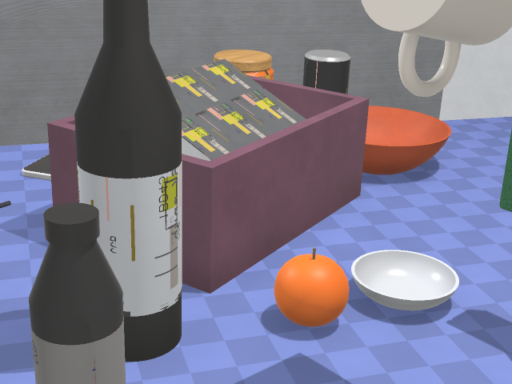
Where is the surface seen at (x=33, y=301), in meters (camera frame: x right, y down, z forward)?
(-0.125, 0.061, 0.425)

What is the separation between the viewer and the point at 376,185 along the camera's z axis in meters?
0.95

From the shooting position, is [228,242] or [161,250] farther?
[228,242]

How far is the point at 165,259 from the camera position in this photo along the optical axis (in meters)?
0.56

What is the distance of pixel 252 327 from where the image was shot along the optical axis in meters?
0.63

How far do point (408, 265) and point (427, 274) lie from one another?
2.1 centimetres

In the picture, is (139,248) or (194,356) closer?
(139,248)

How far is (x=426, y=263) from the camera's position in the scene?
2.342 ft

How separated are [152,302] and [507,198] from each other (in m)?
0.29

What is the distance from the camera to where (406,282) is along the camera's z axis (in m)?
0.71

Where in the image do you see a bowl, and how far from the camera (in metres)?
(404, 279), 0.711 metres

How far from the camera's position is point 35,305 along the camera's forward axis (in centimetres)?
42.2

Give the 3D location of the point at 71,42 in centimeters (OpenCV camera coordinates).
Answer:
(-32.0, -25.9, 131.8)

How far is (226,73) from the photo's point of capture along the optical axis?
2.803 ft

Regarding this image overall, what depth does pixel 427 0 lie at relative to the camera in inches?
16.70

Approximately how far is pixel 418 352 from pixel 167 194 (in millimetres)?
239

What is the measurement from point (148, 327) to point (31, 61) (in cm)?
86.2

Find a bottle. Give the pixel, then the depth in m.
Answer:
(76, 304), 0.416 m

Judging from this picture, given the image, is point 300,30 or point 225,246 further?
point 300,30
